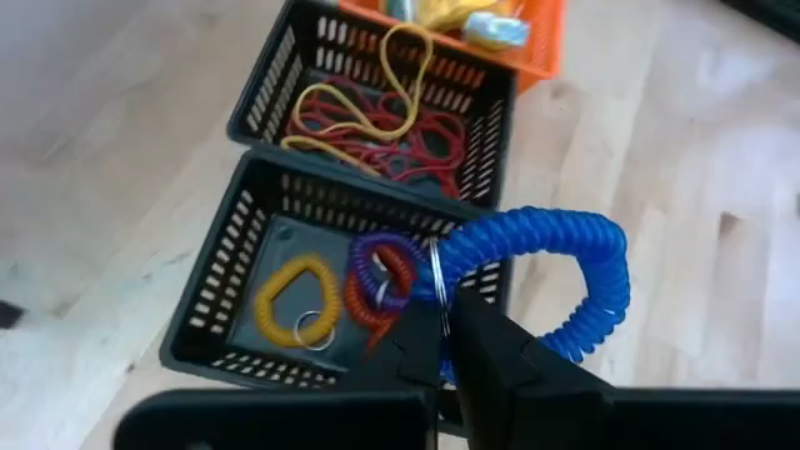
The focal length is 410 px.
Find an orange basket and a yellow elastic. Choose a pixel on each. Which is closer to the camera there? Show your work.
Orange basket: at (534, 60), depth: about 29.0 cm
Yellow elastic: at (309, 263), depth: about 24.3 cm
Compare the depths: 24.3 < 29.0
Closer: yellow elastic
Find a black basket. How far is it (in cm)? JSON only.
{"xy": [323, 39], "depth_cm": 27.3}
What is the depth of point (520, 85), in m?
0.281
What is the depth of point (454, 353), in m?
0.090
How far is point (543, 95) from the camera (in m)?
0.335
